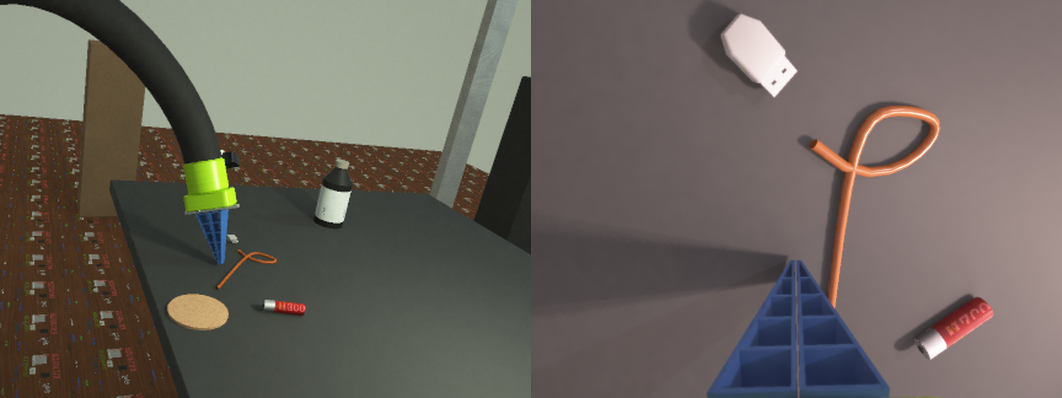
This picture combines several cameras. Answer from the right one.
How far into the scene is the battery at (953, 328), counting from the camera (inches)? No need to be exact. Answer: about 10in
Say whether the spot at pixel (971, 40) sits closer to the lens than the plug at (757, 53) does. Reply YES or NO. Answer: NO
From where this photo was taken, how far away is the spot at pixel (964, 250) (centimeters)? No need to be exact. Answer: about 25cm
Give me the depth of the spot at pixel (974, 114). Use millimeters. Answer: about 196mm
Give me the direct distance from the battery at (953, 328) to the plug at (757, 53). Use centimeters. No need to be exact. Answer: about 25cm
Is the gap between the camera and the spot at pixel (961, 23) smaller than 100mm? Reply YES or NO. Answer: NO
